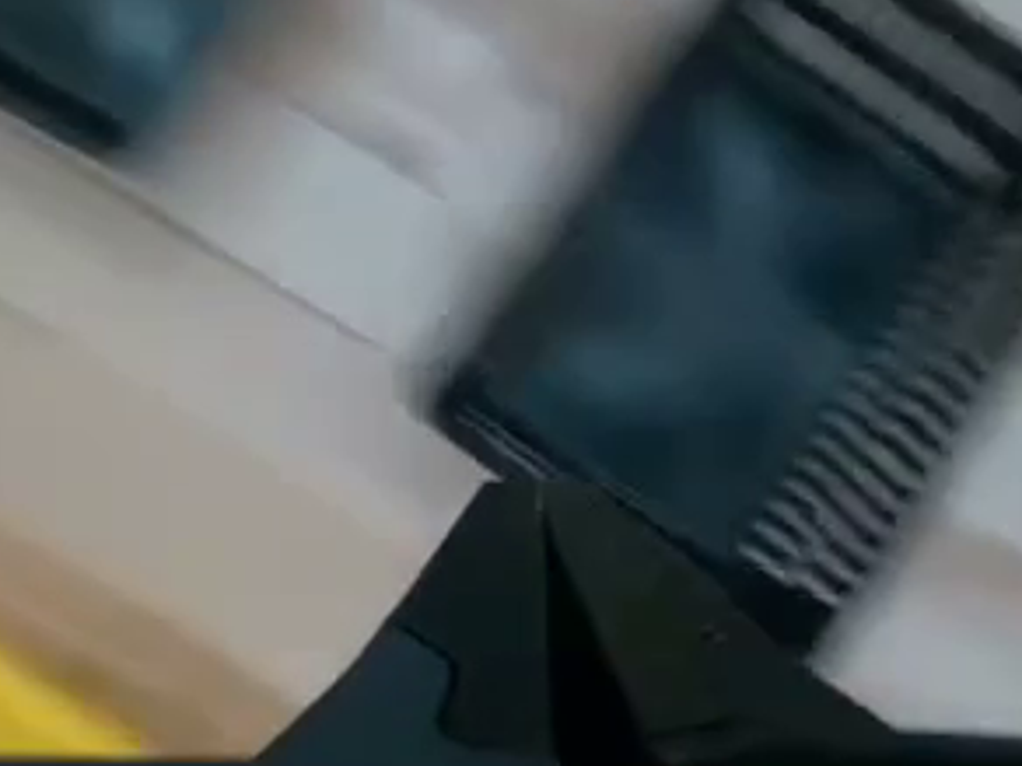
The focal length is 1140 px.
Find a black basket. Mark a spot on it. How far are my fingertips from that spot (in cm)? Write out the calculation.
Where the fingertips would meet: at (517, 527), depth ≈ 10.9 cm
Black basket: at (736, 358), depth ≈ 30.3 cm
Forward = object depth - fingertip depth = 30.3 - 10.9 = 19.4 cm
Right of the fingertips ≈ 7.7 cm
Down from the fingertips ≈ -1.2 cm
Distance = sqrt(forward^2 + right^2 + down^2) = sqrt(19.4^2 + 7.7^2 + (-1.2)^2) = 20.9 cm
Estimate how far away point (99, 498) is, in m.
0.317
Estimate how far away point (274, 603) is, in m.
0.316
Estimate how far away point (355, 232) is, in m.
0.325
